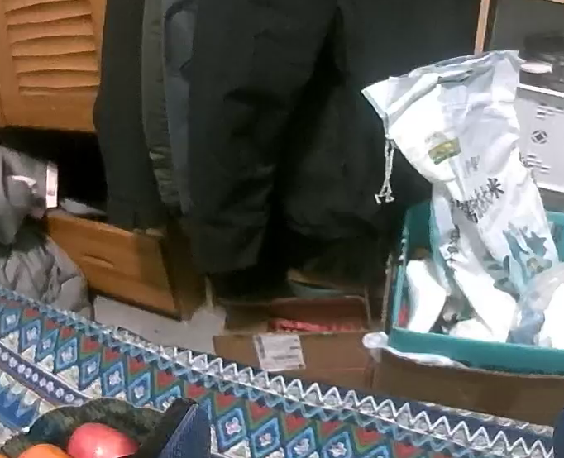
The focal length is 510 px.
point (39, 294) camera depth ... 0.99 m
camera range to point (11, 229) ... 0.92 m
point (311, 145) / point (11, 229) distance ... 0.63 m
